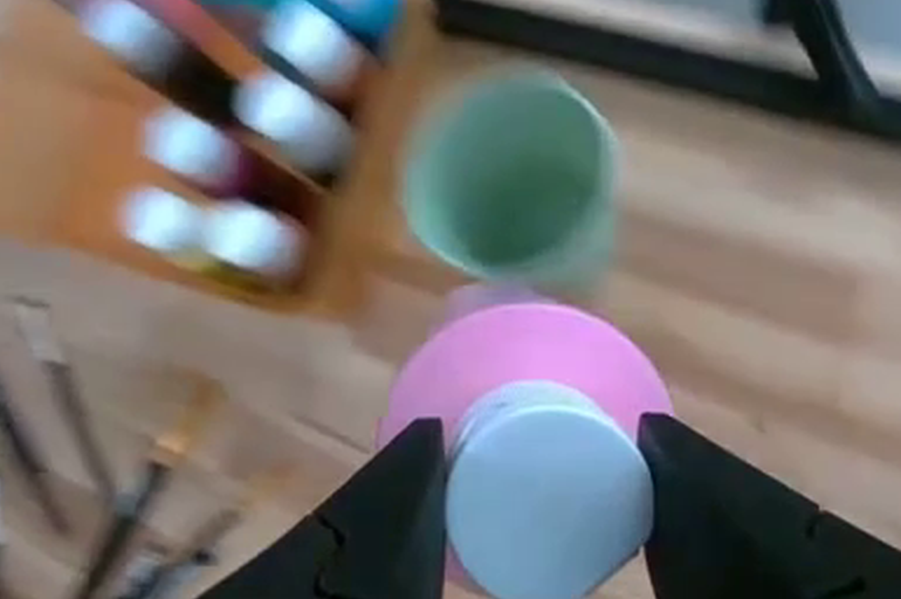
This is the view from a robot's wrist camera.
> Suppose the gripper picks items starting from the bottom of the frame and working up. Which of the white cap near (279,111) or the paintbrush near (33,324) does it pick first?
The paintbrush.
> If the paintbrush gets towed away from the middle of the image, which side goes first, right or left?
Left.
> If something struck the white cap near (279,111) on its left as seen in the photo, would the white cap near (279,111) move toward the edge or the middle of the frame?
The middle.
> If a spotlight sweeping sideways lit the white cap near (279,111) first and then the paintbrush, which way was it moving, right or left?
Left.
> Suppose the picture is drawn on a screen starting at its bottom row. Which shows up first, the white cap near (279,111) or the paintbrush?
The paintbrush.
